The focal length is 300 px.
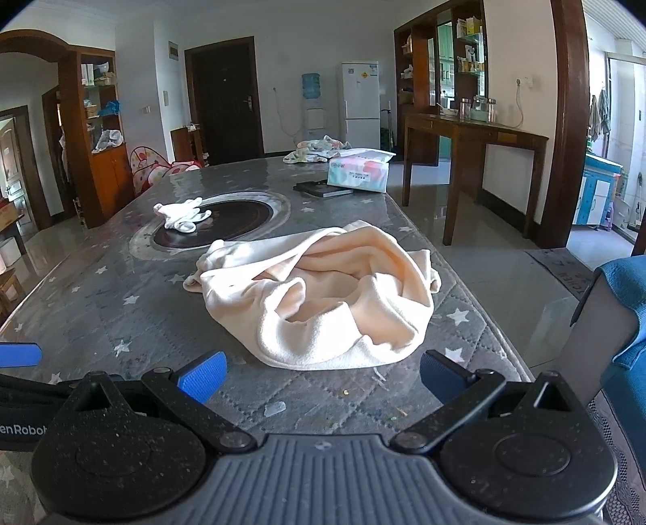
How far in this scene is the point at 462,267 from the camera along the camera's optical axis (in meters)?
1.57

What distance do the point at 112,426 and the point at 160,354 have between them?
0.729ft

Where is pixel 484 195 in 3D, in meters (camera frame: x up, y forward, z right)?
(0.746, 2.324, 1.441)

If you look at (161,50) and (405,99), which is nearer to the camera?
(161,50)

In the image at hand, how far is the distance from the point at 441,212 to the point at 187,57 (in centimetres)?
409.8

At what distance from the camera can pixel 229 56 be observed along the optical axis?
3.29 metres

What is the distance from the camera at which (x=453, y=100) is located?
317.0 centimetres

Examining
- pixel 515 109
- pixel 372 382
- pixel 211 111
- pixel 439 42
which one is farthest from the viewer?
pixel 211 111

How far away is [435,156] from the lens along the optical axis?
349.7 cm

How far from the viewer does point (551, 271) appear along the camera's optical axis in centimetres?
147.7

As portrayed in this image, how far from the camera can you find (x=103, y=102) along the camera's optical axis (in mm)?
2489

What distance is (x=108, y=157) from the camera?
2.60 meters

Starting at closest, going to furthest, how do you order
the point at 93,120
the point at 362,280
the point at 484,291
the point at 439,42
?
1. the point at 362,280
2. the point at 484,291
3. the point at 93,120
4. the point at 439,42

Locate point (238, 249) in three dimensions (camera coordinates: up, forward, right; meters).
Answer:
(0.033, 0.320, -0.092)

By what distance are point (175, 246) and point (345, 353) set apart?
0.36 metres

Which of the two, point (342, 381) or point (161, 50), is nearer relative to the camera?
point (342, 381)

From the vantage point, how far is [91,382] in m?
0.07

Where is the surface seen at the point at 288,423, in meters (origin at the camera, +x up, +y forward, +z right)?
(-0.099, 0.187, -0.023)

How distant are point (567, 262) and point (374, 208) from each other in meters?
1.89

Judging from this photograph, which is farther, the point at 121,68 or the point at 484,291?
the point at 121,68

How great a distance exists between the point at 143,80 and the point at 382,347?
4.06 metres

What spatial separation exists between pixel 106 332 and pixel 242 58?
455.1 centimetres

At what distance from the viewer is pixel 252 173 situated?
81.6cm
